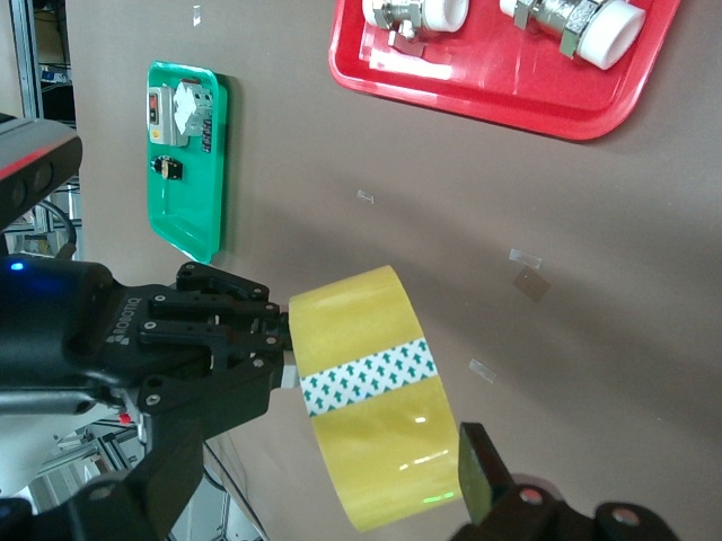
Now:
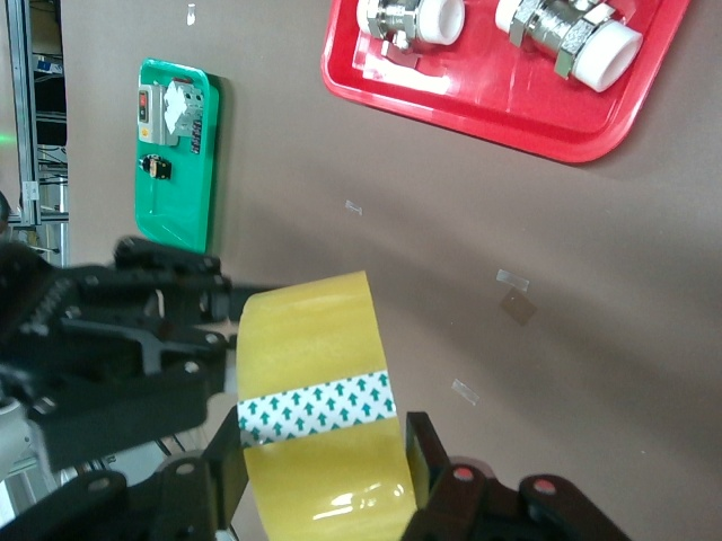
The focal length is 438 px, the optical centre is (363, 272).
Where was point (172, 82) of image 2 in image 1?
[180, 84]
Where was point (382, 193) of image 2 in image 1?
[393, 180]
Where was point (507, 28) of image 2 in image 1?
[511, 12]
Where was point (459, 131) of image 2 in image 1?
[467, 116]
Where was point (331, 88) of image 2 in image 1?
[339, 80]
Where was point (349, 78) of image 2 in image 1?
[356, 69]
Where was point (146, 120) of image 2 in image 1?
[156, 121]
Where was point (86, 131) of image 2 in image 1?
[96, 136]
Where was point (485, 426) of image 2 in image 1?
[503, 403]
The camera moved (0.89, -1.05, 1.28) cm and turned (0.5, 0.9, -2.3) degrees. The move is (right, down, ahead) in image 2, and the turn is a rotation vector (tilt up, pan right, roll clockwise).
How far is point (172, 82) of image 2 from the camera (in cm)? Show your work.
In image 1: (180, 84)
Lens distortion: small
Corrected for the turn = (180, 84) rotated by (-0.5, -0.9, 2.3) degrees = (180, 80)
Shift in x = 180 - 172 = 8 px, too small to triangulate
Estimated depth ≈ 71.3 cm
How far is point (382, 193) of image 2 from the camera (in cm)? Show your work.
In image 1: (393, 180)
Lens distortion: small
Corrected for the turn = (393, 180) rotated by (-0.5, -0.9, 2.3) degrees = (390, 185)
Shift in x = 390 - 382 = 8 px, too small to triangulate
Estimated depth ≈ 48.9 cm
